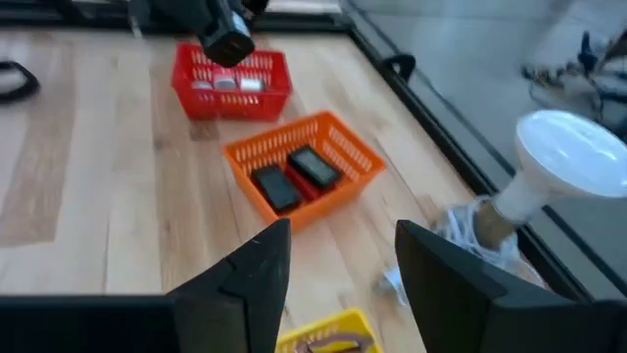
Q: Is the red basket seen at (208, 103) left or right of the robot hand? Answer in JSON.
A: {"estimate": "left"}
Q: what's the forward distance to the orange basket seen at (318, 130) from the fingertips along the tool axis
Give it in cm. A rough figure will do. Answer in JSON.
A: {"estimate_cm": 32}
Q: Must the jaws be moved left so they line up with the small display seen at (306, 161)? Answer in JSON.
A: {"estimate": true}
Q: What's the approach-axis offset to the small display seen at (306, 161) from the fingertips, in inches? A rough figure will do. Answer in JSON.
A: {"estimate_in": 10}
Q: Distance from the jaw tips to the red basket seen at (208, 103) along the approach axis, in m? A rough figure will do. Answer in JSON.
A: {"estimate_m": 0.33}
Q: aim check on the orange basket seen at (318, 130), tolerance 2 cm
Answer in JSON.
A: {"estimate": false}
